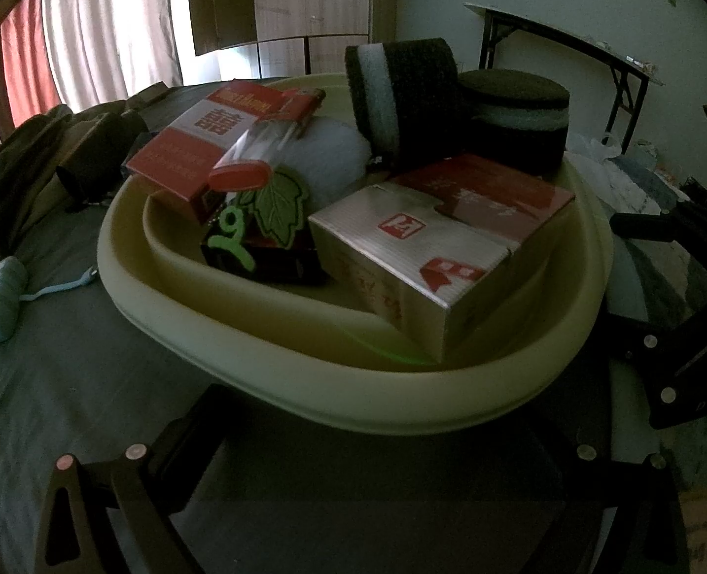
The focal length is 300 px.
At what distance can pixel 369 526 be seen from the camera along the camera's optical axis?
0.238ft

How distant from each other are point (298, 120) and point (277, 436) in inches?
4.32

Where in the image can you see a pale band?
[517,120]

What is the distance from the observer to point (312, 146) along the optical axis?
0.318 ft

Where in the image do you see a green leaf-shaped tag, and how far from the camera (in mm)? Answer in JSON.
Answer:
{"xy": [265, 233], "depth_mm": 102}

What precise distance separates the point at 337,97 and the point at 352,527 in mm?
262

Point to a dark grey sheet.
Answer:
[68,371]

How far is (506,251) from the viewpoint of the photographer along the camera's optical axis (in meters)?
0.07

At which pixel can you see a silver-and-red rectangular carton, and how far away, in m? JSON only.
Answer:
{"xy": [428, 238], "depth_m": 0.075}

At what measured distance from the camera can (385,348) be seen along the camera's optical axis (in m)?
0.08

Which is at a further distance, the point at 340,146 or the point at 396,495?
the point at 340,146

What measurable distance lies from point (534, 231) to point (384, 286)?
0.05 m

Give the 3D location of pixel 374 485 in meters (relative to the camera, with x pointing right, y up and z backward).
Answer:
(0.006, -0.062, -0.082)

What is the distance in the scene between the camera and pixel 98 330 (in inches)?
4.38

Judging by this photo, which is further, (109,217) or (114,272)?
(109,217)

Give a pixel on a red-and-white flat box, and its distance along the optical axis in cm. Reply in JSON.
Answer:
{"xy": [201, 140], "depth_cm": 11.7}

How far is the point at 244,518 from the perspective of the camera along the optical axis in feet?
0.24

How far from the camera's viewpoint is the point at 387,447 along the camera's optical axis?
3.51 inches

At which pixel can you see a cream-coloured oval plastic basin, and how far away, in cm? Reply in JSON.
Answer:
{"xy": [463, 396], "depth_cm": 6.7}

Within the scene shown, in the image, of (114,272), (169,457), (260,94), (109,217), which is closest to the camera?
(169,457)

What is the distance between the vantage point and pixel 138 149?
184mm

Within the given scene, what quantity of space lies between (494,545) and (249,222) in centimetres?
14.0

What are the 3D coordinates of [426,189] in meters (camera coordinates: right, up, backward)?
(0.023, 0.031, -0.092)
